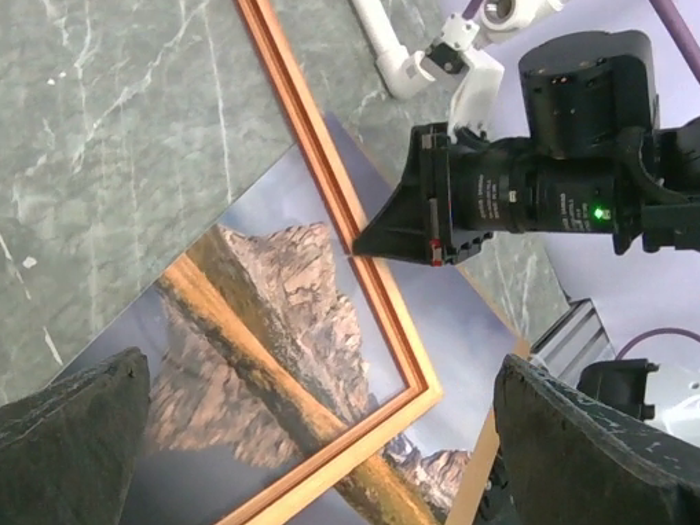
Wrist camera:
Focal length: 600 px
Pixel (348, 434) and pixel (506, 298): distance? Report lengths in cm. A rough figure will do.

31 cm

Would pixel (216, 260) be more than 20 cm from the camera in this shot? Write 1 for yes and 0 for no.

1

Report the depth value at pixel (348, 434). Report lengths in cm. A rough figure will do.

44 cm

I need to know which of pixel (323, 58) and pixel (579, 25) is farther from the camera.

pixel (579, 25)

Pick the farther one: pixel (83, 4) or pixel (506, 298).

pixel (506, 298)

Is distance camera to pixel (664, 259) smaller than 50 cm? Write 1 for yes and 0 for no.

0

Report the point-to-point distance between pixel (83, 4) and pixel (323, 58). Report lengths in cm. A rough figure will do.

23 cm

